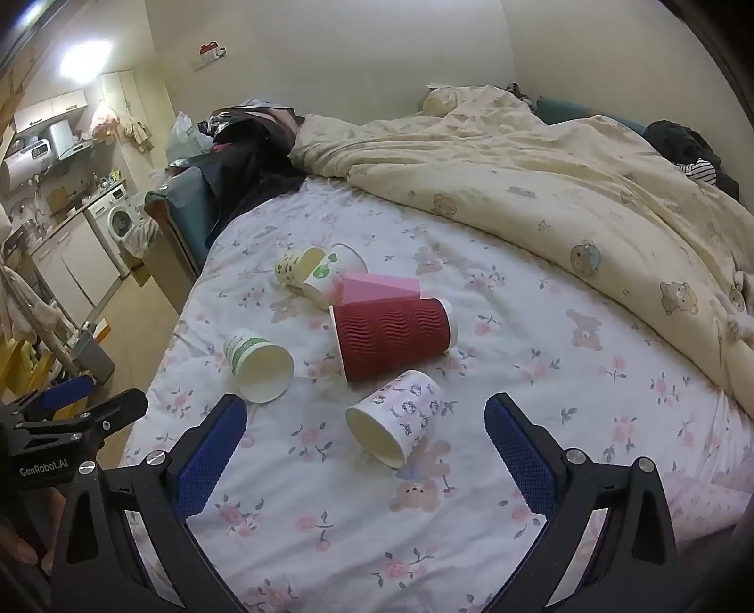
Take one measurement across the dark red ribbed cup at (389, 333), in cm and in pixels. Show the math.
Actual size: about 12.4 cm
Opposite edges: (338, 345), (454, 320)
Size in the image = sqrt((454 - 338)^2 + (345 - 320)^2) = 119 px
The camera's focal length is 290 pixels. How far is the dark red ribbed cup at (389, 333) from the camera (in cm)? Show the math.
Distance = focal length * actual size / size in the image = 290 * 12.4 / 119 = 30.2 cm
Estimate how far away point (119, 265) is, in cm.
194.1
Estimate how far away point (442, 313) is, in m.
0.299
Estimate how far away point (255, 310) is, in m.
0.444
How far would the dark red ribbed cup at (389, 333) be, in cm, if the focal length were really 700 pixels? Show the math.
Distance = focal length * actual size / size in the image = 700 * 12.4 / 119 = 72.9 cm
